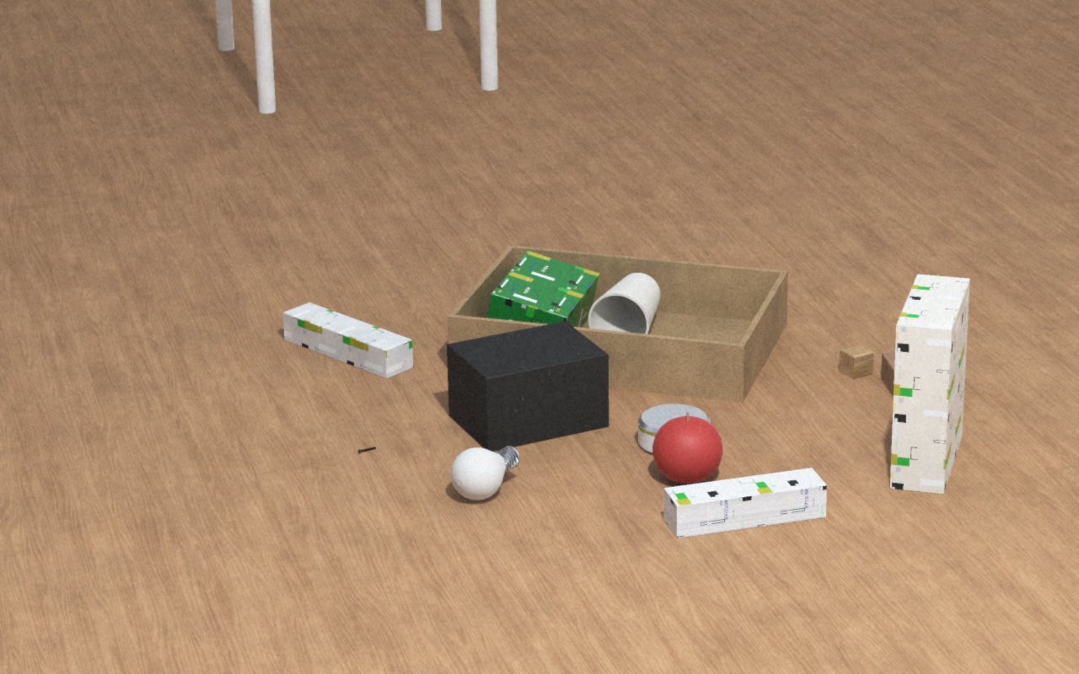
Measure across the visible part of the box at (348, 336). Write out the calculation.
Physical size ~ 5.7 cm
Edges: (340, 360), (355, 319)
Apparent size = sqrt((355 - 340)**2 + (360 - 319)**2) = 44 px
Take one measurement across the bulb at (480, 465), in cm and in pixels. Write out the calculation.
Physical size ~ 5.5 cm
Edges: (463, 451), (501, 482)
Apparent size = sqrt((501 - 463)**2 + (482 - 451)**2) = 49 px
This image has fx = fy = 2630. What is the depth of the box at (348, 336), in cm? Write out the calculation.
Depth = focal length * physical size / apparent size = 2630 * 5.7 / 44 = 340.7 cm
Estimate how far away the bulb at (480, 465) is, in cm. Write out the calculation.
Depth = focal length * physical size / apparent size = 2630 * 5.5 / 49 = 295.2 cm
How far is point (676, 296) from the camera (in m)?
3.468
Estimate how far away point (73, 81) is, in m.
4.496
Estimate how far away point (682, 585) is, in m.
2.786
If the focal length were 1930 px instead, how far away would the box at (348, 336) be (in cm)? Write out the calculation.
Depth = focal length * physical size / apparent size = 1930 * 5.7 / 44 = 250.0 cm
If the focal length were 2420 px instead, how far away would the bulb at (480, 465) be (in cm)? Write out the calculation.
Depth = focal length * physical size / apparent size = 2420 * 5.5 / 49 = 271.6 cm
